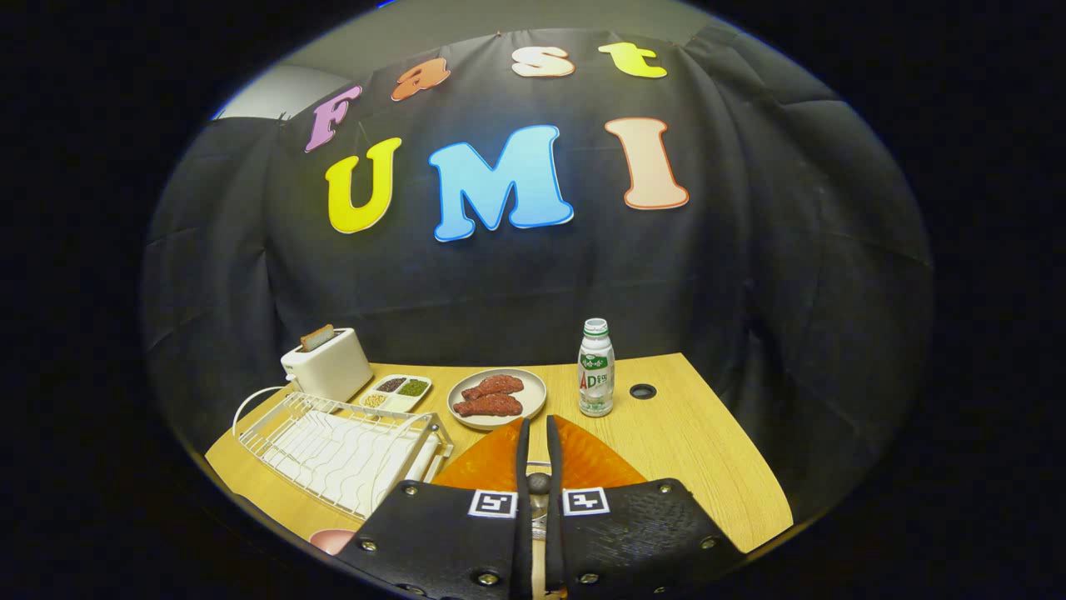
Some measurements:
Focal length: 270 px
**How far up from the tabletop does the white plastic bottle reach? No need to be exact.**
199 mm.

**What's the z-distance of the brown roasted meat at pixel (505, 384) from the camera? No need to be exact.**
564 mm.

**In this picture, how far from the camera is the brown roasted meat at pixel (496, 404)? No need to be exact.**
496 mm.

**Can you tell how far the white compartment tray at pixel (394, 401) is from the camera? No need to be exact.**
514 mm.

